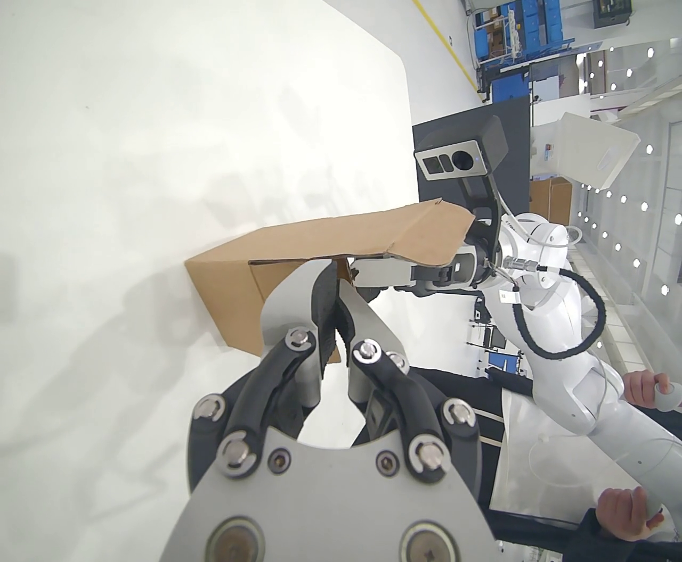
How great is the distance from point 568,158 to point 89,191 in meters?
1.29

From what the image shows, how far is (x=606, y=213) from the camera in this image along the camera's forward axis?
5.07 metres

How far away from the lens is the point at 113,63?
0.471 feet

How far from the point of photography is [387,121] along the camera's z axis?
43.4cm

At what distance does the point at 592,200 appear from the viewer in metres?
5.23

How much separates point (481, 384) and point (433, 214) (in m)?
0.81

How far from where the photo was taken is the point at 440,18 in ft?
9.75

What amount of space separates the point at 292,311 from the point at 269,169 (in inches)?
7.88

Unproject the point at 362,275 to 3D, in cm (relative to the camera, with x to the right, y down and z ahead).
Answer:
(2.3, -0.7, 19.7)

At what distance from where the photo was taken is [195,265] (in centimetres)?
17.9

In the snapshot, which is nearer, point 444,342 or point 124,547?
point 124,547

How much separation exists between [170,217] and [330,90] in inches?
10.25

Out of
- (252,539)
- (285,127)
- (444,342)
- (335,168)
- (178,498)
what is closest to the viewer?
(252,539)

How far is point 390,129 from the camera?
0.45 metres

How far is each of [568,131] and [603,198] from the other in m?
6.66

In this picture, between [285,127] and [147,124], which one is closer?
[147,124]

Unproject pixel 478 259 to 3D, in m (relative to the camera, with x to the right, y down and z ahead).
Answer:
(0.137, -0.023, 0.236)

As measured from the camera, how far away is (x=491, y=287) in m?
0.30

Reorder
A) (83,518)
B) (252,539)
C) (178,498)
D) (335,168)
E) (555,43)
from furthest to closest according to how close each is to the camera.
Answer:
(555,43)
(335,168)
(178,498)
(83,518)
(252,539)

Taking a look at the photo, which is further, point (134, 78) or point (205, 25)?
point (205, 25)

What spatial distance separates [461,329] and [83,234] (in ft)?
18.77

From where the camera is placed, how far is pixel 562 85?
16.684ft

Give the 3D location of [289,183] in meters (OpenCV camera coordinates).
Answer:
(-0.046, -0.107, 0.266)
